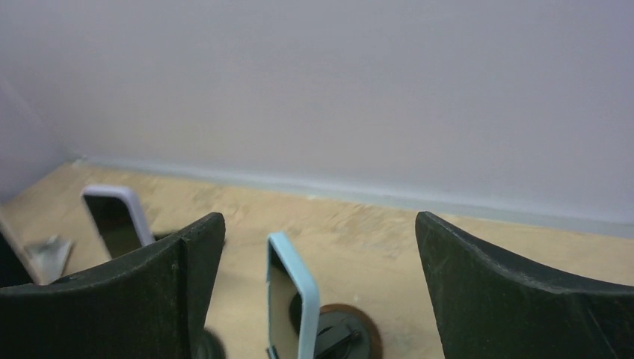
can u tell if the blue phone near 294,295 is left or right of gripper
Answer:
left
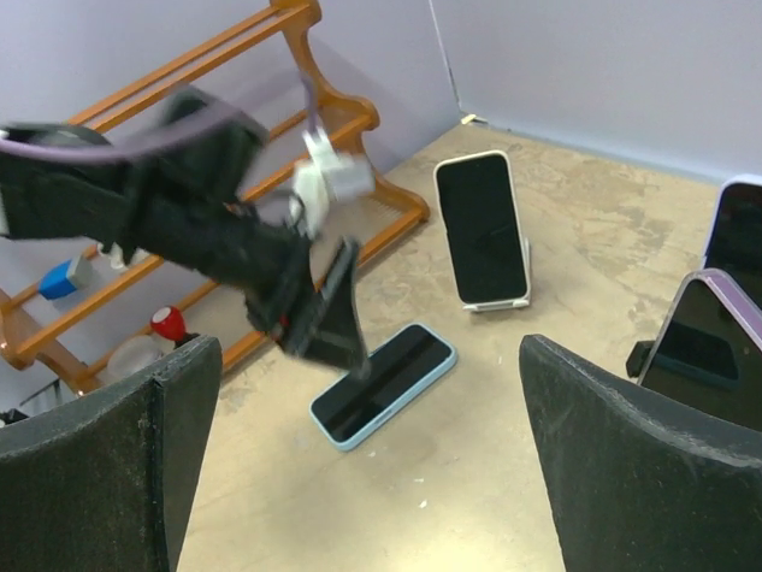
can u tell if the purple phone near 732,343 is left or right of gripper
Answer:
right
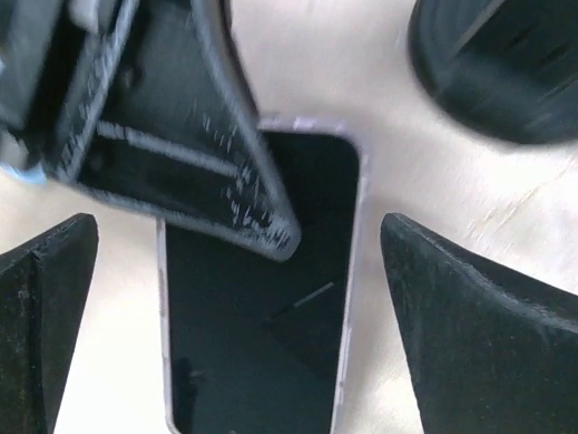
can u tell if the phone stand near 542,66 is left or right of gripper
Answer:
right
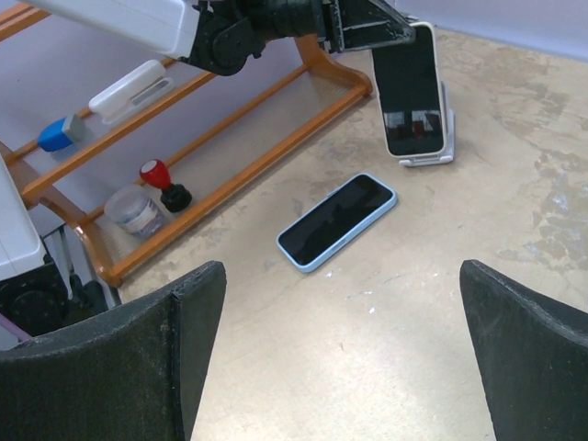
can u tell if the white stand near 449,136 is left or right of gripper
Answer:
right
